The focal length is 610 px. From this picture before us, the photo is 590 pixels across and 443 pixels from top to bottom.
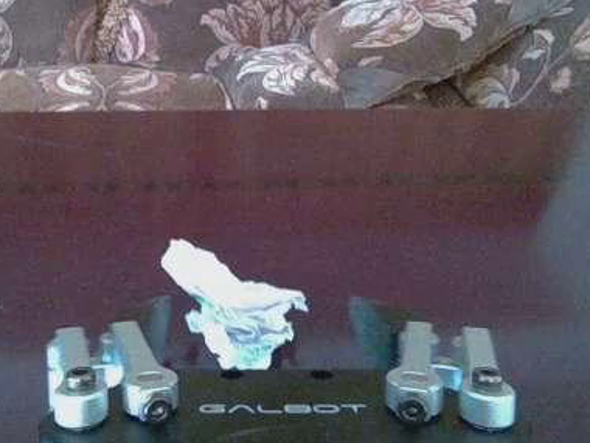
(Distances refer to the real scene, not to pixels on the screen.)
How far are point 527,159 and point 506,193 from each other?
0.040 meters

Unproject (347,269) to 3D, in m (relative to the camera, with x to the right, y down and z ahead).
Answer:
(0.021, 0.020, 0.265)

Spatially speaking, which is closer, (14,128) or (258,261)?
(258,261)

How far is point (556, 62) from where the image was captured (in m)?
0.905

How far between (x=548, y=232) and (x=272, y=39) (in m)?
0.986

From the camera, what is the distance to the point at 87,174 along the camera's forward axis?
295 mm

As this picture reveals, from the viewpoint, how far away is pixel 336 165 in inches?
12.73

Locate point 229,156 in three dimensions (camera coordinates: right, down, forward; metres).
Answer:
(-0.035, -0.035, 0.320)

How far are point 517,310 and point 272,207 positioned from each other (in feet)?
0.373

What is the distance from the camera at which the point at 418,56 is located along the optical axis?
3.134 ft

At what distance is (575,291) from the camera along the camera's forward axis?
0.891 ft

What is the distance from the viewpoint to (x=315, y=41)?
1.098 m

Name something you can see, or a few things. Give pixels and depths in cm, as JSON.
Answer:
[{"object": "paper scrap", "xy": [232, 300], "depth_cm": 22.0}]

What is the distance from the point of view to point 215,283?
0.223m

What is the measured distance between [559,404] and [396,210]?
109 millimetres

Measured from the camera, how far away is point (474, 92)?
1.032 m

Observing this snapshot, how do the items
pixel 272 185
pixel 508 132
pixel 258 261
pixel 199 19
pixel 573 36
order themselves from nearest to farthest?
pixel 258 261 → pixel 272 185 → pixel 508 132 → pixel 573 36 → pixel 199 19

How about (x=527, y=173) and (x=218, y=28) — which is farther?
(x=218, y=28)
